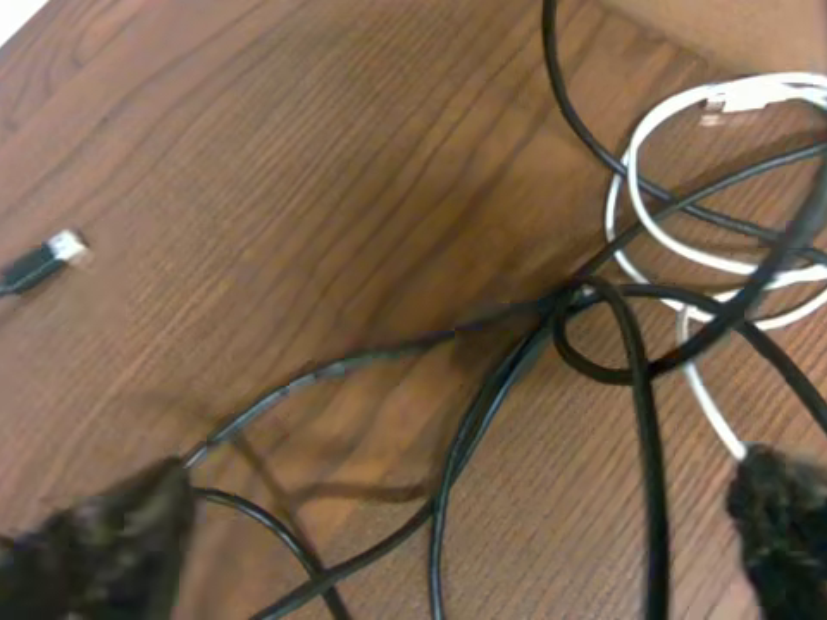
**Give the distance from the end effector fingertips to the black plug near (50,259). Answer in a sentence.**
The gap from the gripper tips to the black plug near (50,259) is around 0.280 meters.

**Which way is the white plug near (729,107), left or right of the gripper jaws? Answer in a sentence.**
To reach the white plug near (729,107), the hand has to go right.

**How far forward, along the gripper's axis, is the white plug near (729,107) from the tips of the jaws? Answer in a sentence.**
The fingertips would come level with the white plug near (729,107) after a forward move of 0.185 meters.

